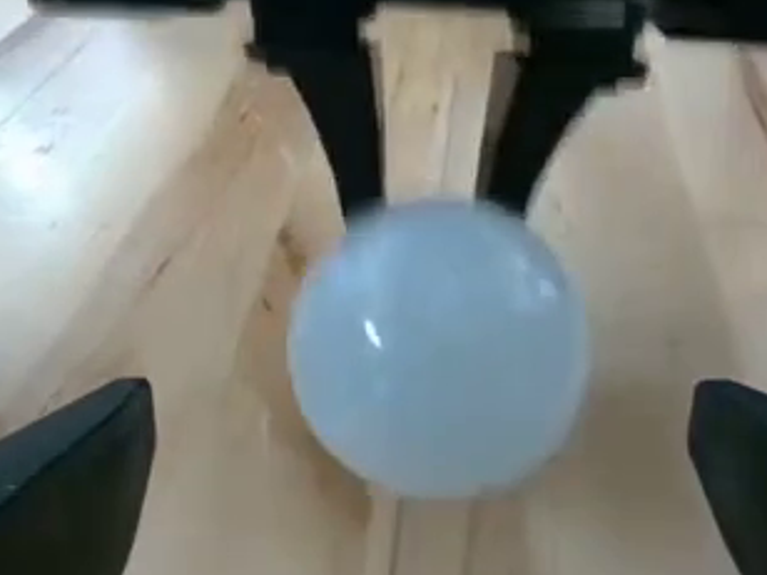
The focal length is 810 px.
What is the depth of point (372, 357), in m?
0.15
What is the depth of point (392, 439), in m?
0.16
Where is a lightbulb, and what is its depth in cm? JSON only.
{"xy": [437, 344], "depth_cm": 15.1}
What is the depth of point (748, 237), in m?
0.26
